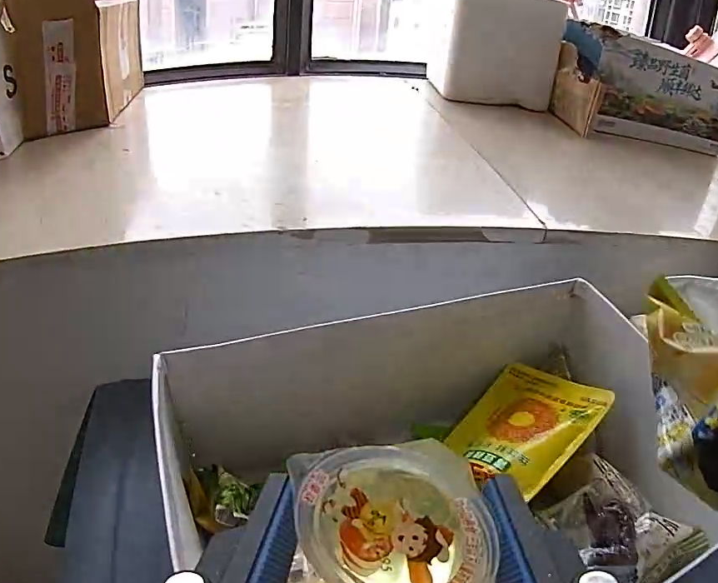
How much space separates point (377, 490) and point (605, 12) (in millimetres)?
1039

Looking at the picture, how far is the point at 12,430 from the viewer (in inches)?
16.00

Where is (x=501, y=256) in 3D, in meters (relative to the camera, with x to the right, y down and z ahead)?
(0.110, -0.029, 0.389)

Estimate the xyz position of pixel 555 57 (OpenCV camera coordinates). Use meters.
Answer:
(0.275, -0.348, 0.647)

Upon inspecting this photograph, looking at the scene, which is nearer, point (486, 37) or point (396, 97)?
point (486, 37)

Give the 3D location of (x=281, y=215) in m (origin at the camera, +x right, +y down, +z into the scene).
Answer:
(-0.057, -0.056, 0.369)

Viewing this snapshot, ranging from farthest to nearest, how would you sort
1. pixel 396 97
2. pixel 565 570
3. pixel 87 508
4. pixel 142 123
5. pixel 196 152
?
pixel 396 97, pixel 142 123, pixel 196 152, pixel 87 508, pixel 565 570

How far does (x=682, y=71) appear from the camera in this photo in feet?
1.970

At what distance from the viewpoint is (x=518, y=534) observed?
0.285ft

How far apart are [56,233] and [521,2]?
0.623 metres

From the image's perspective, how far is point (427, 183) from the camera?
1.414 ft

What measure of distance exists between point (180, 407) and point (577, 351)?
0.275 metres

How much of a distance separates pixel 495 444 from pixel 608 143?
508 mm

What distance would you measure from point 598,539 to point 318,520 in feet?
0.706

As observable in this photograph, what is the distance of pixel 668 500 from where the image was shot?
266mm

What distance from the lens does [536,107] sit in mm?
695

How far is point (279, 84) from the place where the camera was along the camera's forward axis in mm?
722

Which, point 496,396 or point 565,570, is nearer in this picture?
point 565,570

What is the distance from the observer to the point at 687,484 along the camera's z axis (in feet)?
0.410

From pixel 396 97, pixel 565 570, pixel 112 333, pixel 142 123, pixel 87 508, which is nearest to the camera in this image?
pixel 565 570

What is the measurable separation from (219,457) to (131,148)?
35.2 centimetres

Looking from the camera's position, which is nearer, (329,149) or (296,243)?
(296,243)

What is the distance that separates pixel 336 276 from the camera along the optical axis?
0.377m
